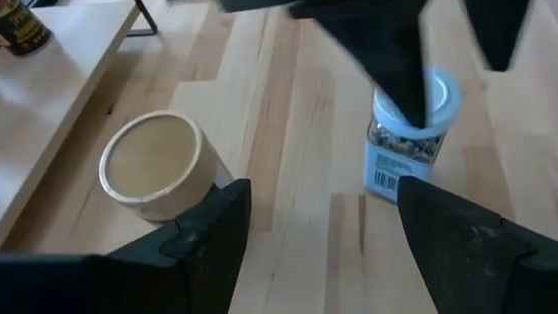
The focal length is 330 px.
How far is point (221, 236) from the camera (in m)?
0.077
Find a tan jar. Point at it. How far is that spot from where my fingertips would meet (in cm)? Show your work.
Where the fingertips would meet: pixel (321, 192), depth ≈ 11.0 cm
Tan jar: pixel (157, 168), depth ≈ 18.4 cm
Forward = object depth - fingertip depth = 18.4 - 11.0 = 7.4 cm
Right of the fingertips ≈ -8.5 cm
Down from the fingertips ≈ 0.0 cm
Total distance = sqrt(forward^2 + right^2 + down^2) = sqrt(7.4^2 + (-8.5)^2 + 0.0^2) = 11.3 cm
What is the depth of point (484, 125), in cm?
28.4
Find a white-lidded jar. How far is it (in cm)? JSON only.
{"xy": [409, 142], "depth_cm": 18.1}
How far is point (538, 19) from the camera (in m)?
0.344
